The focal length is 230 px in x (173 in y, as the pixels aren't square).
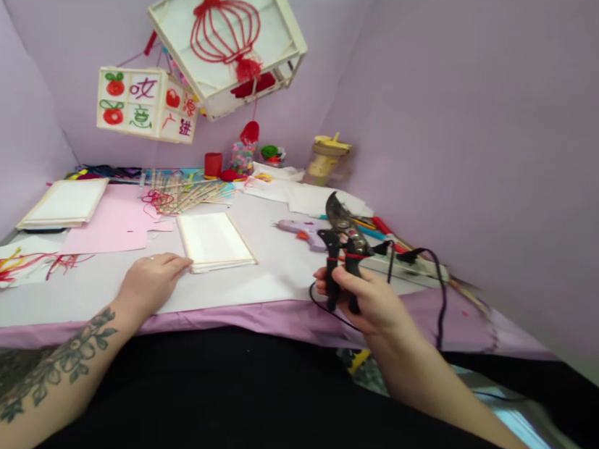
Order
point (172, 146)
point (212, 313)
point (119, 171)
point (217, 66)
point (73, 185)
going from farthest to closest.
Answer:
point (172, 146), point (119, 171), point (73, 185), point (217, 66), point (212, 313)

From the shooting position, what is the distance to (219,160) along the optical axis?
2.083ft

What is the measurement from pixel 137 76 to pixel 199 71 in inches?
5.14

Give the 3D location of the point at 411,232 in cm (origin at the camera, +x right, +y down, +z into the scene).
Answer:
(20.9, 1.9, 58.0)

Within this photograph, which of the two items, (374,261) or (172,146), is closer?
(374,261)

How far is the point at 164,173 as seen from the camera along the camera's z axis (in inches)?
24.27

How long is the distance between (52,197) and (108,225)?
0.166m

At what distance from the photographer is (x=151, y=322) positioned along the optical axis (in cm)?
26.7

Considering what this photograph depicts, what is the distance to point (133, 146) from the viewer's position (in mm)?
568

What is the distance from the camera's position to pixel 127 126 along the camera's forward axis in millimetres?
367

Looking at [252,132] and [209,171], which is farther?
[209,171]

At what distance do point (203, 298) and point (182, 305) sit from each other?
0.033 metres

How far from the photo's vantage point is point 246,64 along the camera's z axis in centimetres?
35.4

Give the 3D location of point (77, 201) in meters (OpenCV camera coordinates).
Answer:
(-0.464, -0.063, 0.361)

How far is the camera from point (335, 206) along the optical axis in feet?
1.194

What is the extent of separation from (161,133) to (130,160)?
1.046 feet

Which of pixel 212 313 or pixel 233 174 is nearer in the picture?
pixel 212 313

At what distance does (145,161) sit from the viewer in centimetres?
60.4

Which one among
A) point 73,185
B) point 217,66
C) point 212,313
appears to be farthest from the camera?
point 73,185

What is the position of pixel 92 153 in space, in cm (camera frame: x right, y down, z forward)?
(-61.5, -29.2, 52.3)

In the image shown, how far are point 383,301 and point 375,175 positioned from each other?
1.443 ft

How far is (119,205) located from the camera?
0.430 metres

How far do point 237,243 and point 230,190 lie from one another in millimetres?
262
